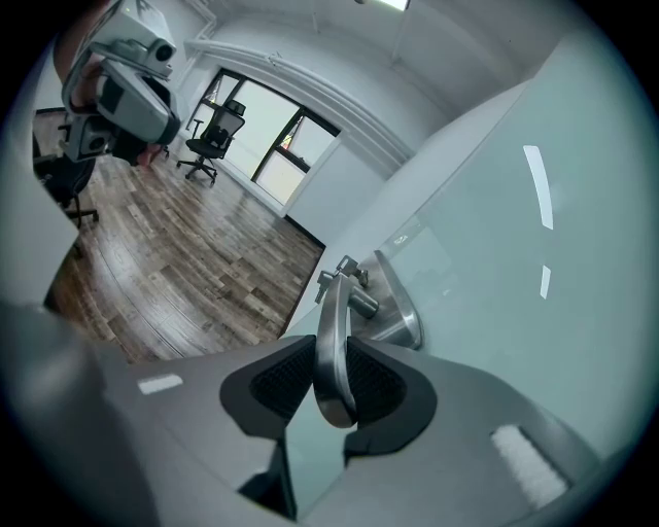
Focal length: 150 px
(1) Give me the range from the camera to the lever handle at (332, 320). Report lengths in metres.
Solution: ~0.11 meters
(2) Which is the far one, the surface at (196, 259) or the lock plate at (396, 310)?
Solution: The surface at (196, 259)
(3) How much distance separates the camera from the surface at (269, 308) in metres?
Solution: ~1.31 meters
